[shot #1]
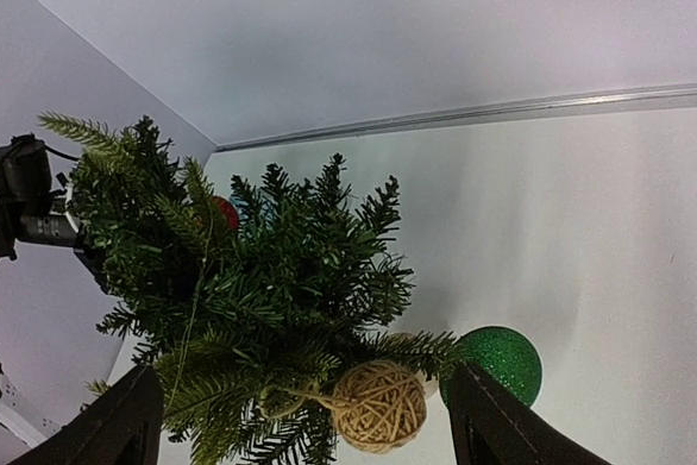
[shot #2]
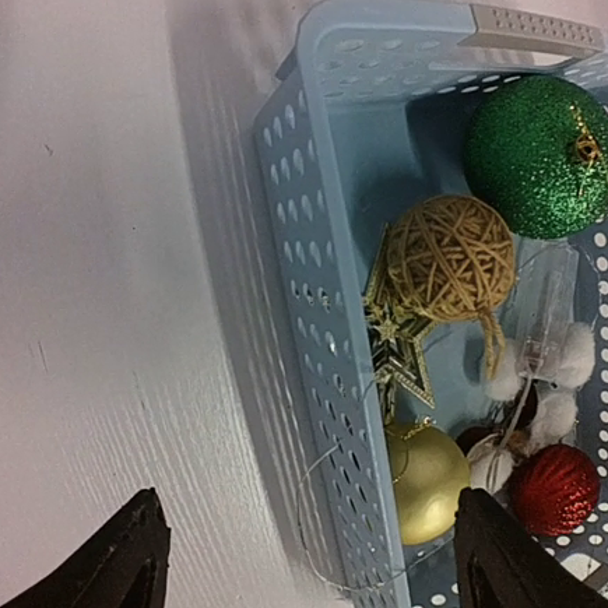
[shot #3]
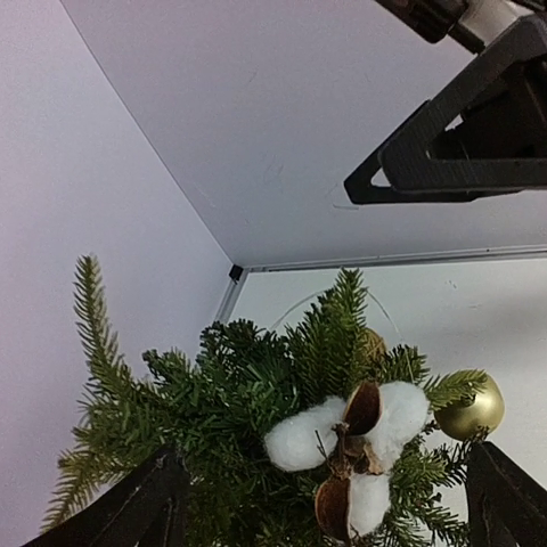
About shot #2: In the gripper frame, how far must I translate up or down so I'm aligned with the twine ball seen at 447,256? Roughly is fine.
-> Up by 15 mm
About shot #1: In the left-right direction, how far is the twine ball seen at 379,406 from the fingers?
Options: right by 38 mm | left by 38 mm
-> right by 38 mm
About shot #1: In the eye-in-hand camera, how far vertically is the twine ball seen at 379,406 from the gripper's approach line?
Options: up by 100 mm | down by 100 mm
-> down by 100 mm
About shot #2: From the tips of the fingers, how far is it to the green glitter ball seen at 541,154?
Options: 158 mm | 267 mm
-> 158 mm
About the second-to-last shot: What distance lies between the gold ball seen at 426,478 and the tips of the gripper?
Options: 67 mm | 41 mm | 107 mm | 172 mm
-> 107 mm
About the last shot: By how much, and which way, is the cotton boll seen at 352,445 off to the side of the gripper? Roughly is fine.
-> Right by 10 mm
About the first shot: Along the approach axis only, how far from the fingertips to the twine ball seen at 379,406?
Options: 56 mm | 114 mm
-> 56 mm
